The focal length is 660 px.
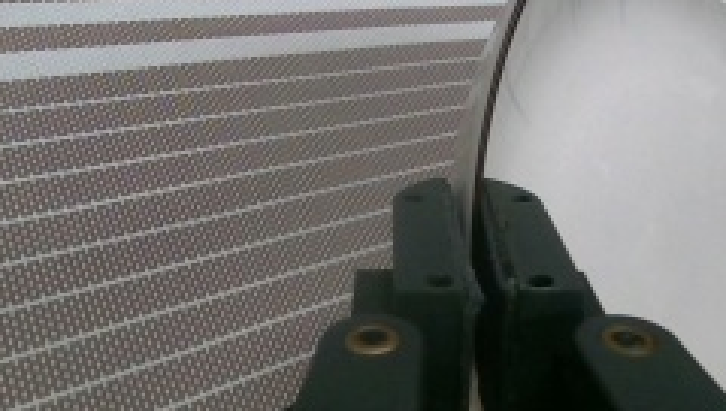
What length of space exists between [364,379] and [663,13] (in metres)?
0.154

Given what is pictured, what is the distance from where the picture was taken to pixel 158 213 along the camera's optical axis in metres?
0.201

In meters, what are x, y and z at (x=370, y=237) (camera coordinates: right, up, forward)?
(0.003, -0.011, 0.224)

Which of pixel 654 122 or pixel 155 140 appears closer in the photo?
pixel 654 122

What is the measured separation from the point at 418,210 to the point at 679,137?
115 mm

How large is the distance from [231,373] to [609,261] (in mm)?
106

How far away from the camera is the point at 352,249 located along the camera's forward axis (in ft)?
0.716

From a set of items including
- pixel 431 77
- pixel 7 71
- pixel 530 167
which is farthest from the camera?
pixel 431 77

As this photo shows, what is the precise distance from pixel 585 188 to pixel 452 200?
0.241 ft

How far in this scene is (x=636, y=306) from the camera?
17.4 centimetres

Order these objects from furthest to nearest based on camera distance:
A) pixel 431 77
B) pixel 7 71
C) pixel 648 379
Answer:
pixel 431 77, pixel 7 71, pixel 648 379

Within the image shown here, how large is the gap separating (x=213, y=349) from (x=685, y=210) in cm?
13.8

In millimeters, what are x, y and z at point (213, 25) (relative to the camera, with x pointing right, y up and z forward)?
(-57, 69, 253)

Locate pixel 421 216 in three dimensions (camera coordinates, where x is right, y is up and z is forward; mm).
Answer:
(9, -2, 100)

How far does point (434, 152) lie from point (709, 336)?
0.389ft

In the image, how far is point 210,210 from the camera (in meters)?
0.207

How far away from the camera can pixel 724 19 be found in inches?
7.16

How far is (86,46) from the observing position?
0.739ft

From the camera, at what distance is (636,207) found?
0.576 ft

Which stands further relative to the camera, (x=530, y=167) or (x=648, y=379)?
(x=530, y=167)

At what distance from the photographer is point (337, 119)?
249 millimetres

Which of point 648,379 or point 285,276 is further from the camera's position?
point 285,276

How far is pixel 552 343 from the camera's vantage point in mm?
79
